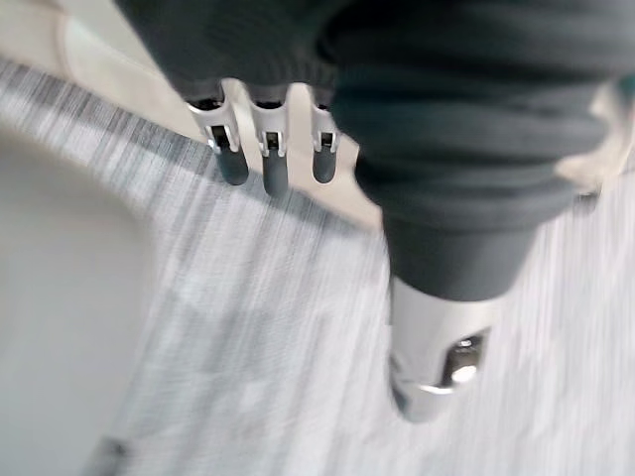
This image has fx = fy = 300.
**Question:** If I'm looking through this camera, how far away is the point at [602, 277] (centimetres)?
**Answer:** It's roughly 85.2 centimetres from the lens.

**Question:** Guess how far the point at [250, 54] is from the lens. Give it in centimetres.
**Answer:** It's about 6.8 centimetres away.

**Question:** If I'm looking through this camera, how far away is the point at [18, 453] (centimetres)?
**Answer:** Looks like 8.6 centimetres.

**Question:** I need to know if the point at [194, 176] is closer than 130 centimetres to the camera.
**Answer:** Yes

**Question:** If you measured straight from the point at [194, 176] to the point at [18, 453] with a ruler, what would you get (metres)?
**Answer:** About 0.535 metres, straight-line.

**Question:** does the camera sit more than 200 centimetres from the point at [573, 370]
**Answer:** No

